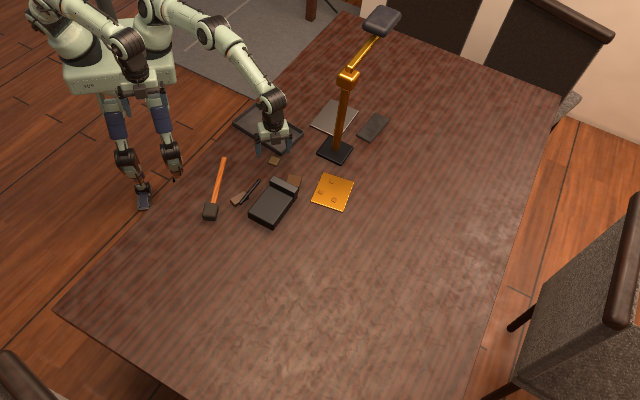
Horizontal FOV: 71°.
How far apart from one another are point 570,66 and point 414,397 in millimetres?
1640

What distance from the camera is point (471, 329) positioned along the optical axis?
1.32 m

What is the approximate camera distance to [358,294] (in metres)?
1.35

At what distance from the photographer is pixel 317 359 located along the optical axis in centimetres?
122.6

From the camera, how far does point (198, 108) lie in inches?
109.15

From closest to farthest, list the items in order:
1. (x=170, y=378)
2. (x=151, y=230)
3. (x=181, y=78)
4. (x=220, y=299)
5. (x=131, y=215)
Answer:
(x=170, y=378)
(x=220, y=299)
(x=151, y=230)
(x=131, y=215)
(x=181, y=78)

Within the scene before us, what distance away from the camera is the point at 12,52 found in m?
2.91

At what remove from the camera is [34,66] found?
2.85m

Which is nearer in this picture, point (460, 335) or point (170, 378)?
point (170, 378)

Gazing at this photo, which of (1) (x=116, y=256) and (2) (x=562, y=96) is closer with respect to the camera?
(1) (x=116, y=256)

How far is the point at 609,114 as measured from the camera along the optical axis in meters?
2.90

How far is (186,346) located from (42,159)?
5.895 feet

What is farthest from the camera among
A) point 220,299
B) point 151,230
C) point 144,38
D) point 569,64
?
point 569,64

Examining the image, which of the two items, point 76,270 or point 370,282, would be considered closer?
point 370,282

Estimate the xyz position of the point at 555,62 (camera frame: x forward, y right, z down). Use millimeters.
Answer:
(2046, 1079, -630)

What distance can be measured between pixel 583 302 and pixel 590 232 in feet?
4.53

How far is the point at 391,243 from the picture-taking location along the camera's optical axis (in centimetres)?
146.1

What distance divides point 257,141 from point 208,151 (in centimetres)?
25.0

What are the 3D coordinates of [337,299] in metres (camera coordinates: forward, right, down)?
(1.332, 0.052, 0.297)

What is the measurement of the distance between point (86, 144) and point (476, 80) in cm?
210.2

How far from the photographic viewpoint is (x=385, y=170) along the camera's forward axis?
5.375ft

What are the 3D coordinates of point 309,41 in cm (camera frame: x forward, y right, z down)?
(323.5, -7.6, -114.8)

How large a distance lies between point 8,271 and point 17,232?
8.30 inches
